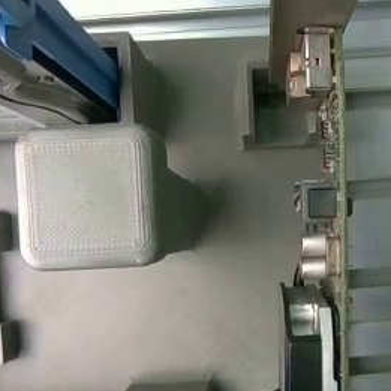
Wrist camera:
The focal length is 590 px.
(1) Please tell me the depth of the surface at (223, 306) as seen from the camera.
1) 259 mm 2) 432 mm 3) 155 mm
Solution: 1
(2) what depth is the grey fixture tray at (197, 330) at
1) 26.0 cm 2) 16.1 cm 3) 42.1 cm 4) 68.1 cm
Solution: 1
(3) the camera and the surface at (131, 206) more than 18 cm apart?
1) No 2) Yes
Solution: 1
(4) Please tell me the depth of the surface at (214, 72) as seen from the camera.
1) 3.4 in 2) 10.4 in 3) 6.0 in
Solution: 2
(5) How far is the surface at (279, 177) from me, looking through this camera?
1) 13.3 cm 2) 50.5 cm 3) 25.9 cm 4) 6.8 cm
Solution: 3
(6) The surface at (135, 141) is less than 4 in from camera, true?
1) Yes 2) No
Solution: 2
